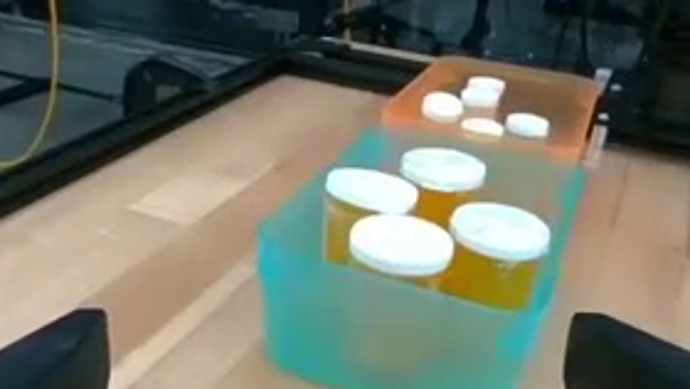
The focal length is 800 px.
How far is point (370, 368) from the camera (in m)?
0.35
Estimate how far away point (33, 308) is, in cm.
40.4
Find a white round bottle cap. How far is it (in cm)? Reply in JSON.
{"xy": [365, 188], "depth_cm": 39.3}
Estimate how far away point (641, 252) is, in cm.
50.8
